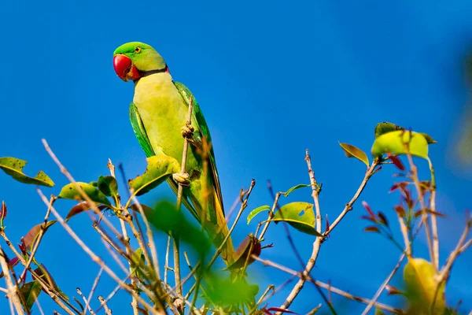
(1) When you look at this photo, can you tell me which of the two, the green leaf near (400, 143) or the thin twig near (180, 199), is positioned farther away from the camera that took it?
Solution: the thin twig
